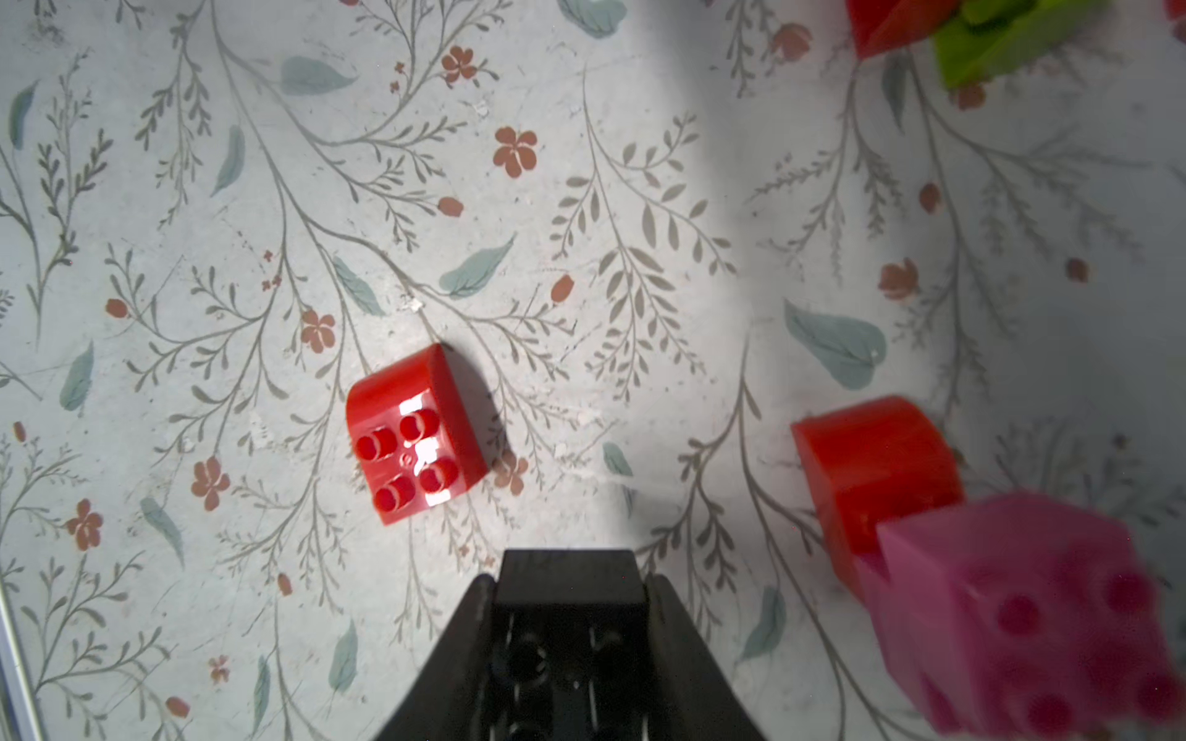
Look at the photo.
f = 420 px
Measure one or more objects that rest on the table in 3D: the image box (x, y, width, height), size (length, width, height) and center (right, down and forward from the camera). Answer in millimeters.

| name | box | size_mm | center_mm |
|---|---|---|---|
| red toy brick | [346, 344, 142, 181] | [44, 35, 23] | [-58, 19, 137] |

